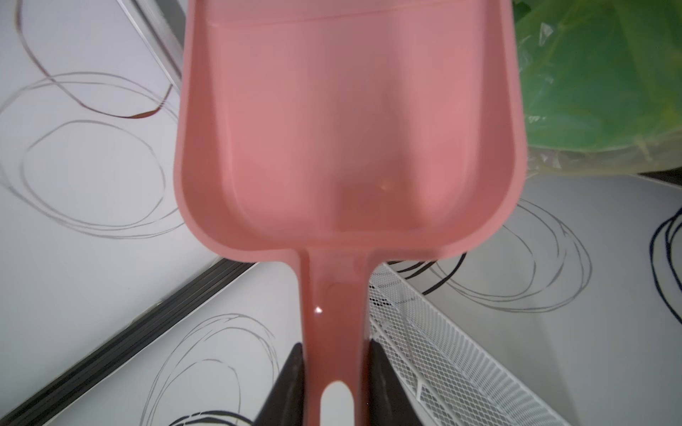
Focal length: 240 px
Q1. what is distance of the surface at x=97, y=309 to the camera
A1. about 34.7 centimeters

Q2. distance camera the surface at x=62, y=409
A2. about 33.6 centimeters

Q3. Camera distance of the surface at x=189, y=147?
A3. about 10.3 centimeters

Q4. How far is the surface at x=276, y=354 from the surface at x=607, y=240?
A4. about 46.0 centimeters

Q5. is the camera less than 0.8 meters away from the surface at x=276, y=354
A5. yes

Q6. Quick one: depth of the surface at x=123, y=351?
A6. about 35.7 centimeters

